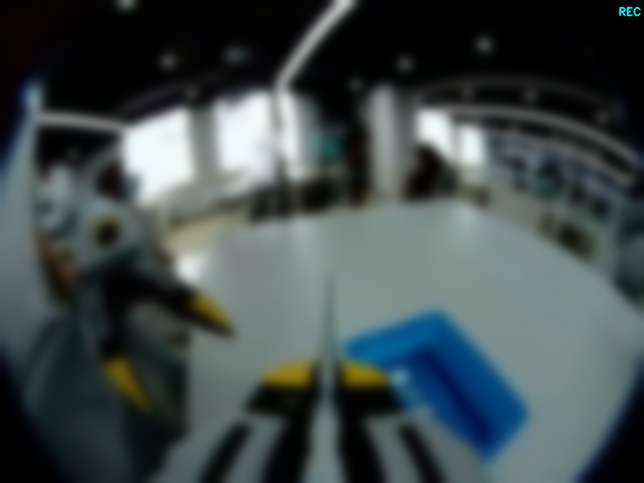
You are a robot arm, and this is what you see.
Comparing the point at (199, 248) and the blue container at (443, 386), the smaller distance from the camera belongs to the blue container at (443, 386).
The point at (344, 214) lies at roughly 749 millimeters from the camera.
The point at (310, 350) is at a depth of 250 millimeters.
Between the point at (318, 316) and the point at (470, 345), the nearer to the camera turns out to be the point at (470, 345).
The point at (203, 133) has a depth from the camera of 2962 millimeters.
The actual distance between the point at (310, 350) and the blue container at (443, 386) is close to 168 millimeters.
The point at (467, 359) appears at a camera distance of 167 millimeters.
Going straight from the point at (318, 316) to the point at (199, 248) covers 2613 millimeters.
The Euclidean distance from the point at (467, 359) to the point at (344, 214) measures 642 millimeters.
